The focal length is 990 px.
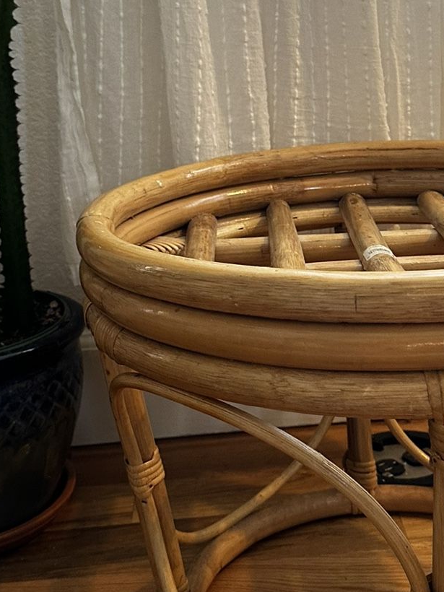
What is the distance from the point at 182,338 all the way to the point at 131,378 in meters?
0.12

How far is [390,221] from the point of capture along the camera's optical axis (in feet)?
3.18

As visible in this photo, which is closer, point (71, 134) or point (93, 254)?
point (93, 254)

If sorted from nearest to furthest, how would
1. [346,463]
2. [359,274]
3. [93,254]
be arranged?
[359,274] < [93,254] < [346,463]

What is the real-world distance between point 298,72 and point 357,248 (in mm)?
373

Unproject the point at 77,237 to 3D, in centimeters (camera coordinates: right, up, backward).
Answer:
(-12, 5, -80)

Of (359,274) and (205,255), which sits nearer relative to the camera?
(359,274)

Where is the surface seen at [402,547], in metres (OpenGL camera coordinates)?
(0.12, -0.17, -0.70)

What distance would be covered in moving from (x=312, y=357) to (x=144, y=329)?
138mm

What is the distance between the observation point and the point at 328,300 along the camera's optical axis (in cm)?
62

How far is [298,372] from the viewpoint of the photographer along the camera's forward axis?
65 cm

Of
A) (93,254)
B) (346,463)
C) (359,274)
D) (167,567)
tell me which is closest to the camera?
(359,274)

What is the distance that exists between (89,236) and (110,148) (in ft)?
1.41

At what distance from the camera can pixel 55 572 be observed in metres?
1.12

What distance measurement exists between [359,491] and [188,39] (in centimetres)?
63

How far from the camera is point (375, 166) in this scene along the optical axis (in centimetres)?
105

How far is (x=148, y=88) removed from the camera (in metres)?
1.20

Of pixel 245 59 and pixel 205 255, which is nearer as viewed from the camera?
pixel 205 255

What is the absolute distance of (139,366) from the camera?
2.43 ft

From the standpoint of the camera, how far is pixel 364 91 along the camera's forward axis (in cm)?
117

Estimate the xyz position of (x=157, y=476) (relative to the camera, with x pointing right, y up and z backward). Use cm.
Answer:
(-6, -16, -89)

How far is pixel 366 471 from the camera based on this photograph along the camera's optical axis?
112 centimetres

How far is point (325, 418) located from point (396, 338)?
0.56 m
